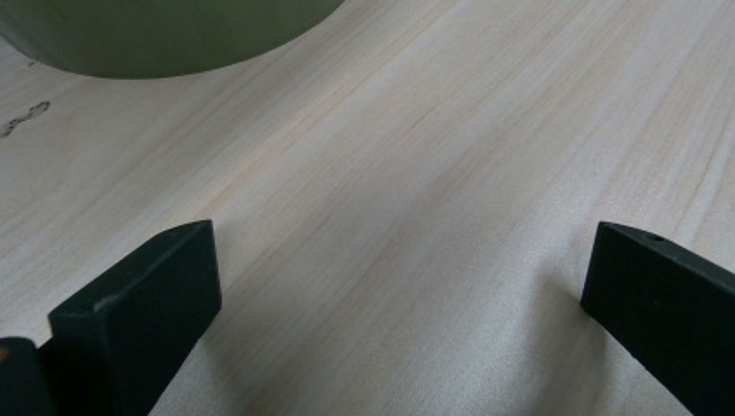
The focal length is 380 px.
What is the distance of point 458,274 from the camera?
3.89 inches

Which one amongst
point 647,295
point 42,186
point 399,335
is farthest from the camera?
point 42,186

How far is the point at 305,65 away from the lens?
134mm

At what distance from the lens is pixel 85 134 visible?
121 millimetres

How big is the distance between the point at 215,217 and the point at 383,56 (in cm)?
8.1

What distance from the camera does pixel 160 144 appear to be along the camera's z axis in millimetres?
119

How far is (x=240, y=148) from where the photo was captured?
118 mm

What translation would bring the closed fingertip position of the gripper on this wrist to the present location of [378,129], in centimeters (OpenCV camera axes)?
(-0.6, -3.3, 0.7)

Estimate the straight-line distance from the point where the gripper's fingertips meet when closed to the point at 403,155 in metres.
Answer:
0.024

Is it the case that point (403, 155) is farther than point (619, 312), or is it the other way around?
point (403, 155)

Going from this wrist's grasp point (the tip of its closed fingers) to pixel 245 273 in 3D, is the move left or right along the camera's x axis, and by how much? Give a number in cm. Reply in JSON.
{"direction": "left", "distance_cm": 4.2}

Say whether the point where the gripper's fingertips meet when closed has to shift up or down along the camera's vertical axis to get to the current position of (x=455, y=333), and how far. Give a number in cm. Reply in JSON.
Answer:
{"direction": "down", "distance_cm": 2.3}

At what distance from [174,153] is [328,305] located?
69 mm

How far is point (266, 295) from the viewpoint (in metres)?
0.097

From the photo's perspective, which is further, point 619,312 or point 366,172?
point 366,172

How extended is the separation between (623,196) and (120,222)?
145 millimetres

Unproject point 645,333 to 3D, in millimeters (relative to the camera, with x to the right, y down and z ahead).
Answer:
(52, 24, 70)

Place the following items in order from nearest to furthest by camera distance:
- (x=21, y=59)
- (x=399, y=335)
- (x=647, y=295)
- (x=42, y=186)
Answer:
1. (x=647, y=295)
2. (x=399, y=335)
3. (x=42, y=186)
4. (x=21, y=59)

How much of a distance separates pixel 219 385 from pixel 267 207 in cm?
4.7

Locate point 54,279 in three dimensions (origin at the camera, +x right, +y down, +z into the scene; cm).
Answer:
(-8.3, 1.9, 9.9)

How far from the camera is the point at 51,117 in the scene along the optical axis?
0.407 ft

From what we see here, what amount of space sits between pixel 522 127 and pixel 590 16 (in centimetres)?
6.5

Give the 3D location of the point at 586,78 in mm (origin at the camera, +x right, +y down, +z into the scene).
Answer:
(76, -45, 129)

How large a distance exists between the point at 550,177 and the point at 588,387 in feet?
0.186

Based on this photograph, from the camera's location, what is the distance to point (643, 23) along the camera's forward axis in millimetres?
142

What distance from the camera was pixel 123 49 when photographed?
0.121 m

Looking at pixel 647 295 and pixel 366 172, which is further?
pixel 366 172
